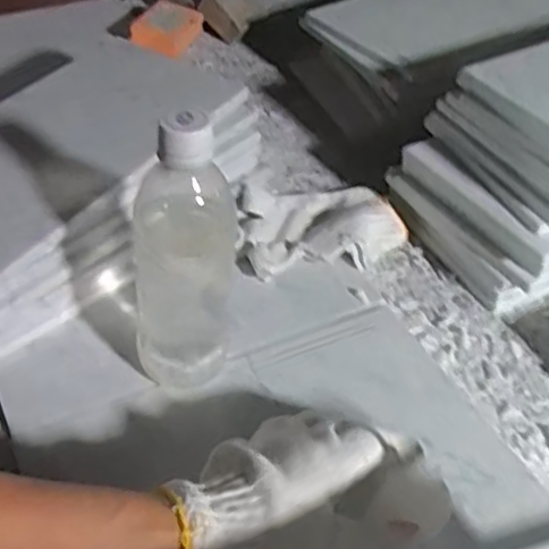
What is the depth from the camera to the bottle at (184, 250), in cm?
46.7
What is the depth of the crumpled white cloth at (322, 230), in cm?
63.1
